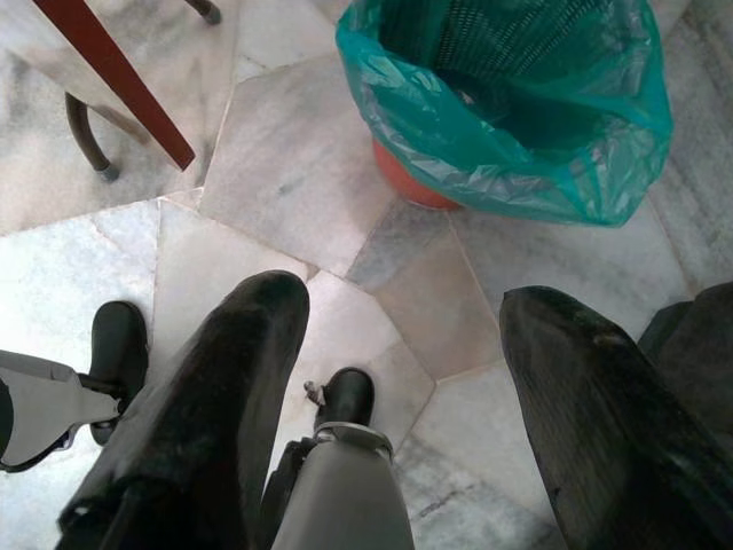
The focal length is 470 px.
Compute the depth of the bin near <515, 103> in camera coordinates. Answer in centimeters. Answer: 58.4
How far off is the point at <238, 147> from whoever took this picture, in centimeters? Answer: 66.4
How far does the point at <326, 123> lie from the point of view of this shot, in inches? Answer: 26.5
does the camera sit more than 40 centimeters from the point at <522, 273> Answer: Yes.
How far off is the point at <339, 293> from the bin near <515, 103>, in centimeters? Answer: 34.4
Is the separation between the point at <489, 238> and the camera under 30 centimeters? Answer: No.
